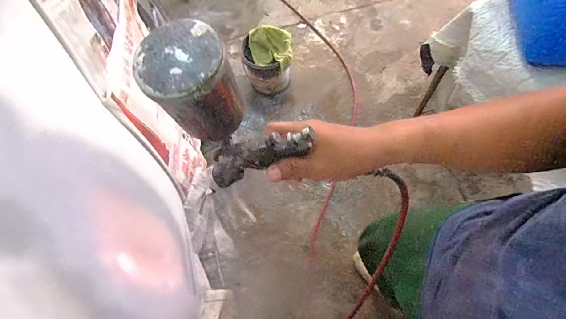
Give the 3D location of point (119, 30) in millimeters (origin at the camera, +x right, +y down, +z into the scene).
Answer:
(-422, -334, 869)

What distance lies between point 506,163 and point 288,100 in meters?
1.378

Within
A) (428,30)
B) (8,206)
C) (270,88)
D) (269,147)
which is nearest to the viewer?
(269,147)

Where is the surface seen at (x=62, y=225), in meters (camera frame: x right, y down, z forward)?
(-0.314, 0.094, 0.480)

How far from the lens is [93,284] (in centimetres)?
50.0

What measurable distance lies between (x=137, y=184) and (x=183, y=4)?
6.032 feet

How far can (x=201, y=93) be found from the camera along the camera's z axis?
27.5 cm

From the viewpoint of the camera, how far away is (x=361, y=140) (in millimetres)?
366

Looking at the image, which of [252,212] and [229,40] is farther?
[229,40]

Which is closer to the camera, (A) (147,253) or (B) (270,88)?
(A) (147,253)

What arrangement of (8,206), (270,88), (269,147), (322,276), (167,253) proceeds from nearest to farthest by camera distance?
(269,147)
(8,206)
(167,253)
(322,276)
(270,88)

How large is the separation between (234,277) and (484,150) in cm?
121.8

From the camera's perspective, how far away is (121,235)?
0.616 m

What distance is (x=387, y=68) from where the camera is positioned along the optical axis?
171.5 cm

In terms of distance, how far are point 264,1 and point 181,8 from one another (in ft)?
1.914

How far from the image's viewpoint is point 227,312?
4.415ft

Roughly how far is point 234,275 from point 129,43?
962mm

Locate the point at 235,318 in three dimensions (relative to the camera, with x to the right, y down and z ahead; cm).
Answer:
(-19.1, 63.4, 134.3)

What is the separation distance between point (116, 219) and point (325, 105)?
129.6cm

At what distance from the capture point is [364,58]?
1.782m

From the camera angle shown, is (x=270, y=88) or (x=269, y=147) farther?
(x=270, y=88)

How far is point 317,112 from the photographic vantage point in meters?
1.706

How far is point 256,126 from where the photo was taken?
64.97 inches
